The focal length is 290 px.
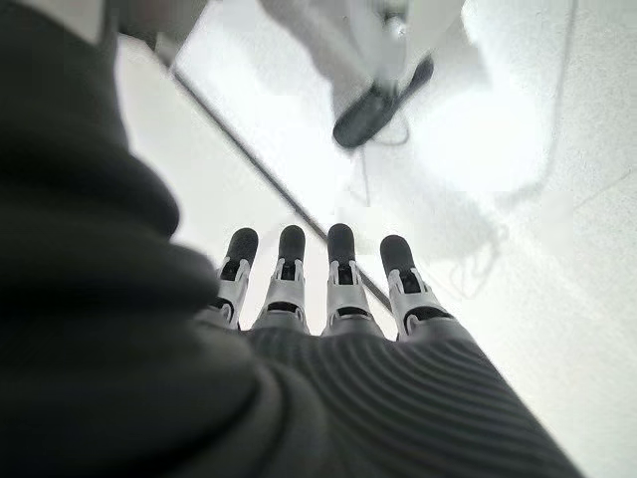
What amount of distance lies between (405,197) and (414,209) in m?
0.03

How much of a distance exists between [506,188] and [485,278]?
149 mm

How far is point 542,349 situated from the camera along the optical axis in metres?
0.49

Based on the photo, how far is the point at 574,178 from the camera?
40.9 centimetres

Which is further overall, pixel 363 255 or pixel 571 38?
pixel 363 255

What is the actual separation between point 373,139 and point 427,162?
3.71 inches

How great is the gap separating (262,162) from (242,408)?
558 millimetres

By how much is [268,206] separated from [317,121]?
0.581 feet

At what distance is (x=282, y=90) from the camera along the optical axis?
20.78 inches

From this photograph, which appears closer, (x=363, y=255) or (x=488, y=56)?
(x=488, y=56)

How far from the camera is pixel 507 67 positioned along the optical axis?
403mm

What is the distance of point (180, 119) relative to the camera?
1.558 ft

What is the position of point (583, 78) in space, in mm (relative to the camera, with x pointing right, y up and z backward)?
(376, 211, -373)

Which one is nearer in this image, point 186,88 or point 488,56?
point 488,56

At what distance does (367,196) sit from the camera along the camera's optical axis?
1.730 ft

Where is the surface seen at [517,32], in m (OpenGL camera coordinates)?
(0.296, 0.276, -0.386)

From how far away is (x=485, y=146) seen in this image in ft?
1.45

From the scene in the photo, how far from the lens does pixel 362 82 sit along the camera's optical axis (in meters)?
0.48

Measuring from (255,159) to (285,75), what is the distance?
15.5cm

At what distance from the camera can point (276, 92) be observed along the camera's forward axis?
1.749ft

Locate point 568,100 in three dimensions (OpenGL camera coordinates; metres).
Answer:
(0.365, 0.187, -0.386)
